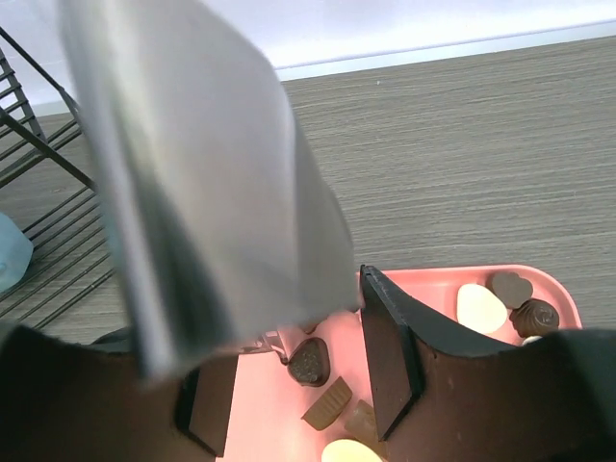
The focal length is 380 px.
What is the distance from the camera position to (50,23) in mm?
370

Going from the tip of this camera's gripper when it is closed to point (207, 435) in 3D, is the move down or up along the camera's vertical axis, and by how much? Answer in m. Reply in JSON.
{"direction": "down", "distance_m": 0.033}

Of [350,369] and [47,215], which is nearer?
[350,369]

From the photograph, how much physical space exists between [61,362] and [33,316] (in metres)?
0.35

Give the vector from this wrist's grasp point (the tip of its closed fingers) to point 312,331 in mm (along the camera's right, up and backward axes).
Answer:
(5, -56, -127)

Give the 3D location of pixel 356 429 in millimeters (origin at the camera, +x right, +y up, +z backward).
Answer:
(30, -125, -236)

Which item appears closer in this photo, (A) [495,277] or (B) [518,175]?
(A) [495,277]

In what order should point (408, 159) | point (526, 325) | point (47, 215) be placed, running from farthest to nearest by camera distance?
point (47, 215) > point (408, 159) > point (526, 325)

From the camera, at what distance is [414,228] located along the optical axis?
30.2cm

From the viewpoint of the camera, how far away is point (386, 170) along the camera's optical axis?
32.8 centimetres

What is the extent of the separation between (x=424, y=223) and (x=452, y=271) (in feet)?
0.15

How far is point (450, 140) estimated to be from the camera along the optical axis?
1.085 feet

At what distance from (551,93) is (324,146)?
0.21m

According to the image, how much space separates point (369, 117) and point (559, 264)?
200mm

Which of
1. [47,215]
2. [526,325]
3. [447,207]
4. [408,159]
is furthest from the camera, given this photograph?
[47,215]

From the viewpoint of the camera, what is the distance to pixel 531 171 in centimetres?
30.6

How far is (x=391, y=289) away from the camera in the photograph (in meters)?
0.12

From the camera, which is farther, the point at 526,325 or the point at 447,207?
the point at 447,207

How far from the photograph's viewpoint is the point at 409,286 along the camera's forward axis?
27.9cm

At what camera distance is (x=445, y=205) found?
0.31 meters

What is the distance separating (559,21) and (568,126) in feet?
0.42

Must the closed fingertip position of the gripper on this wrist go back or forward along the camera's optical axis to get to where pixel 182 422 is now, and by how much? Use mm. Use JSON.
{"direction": "back", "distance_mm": 74}

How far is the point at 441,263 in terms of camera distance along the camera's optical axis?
0.29 m

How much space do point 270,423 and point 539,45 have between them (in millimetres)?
410

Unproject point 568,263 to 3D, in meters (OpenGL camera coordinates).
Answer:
(0.188, -0.024, -0.272)

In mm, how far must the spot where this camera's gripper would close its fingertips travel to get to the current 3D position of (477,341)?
83

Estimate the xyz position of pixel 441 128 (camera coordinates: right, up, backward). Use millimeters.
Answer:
(118, 92, -337)
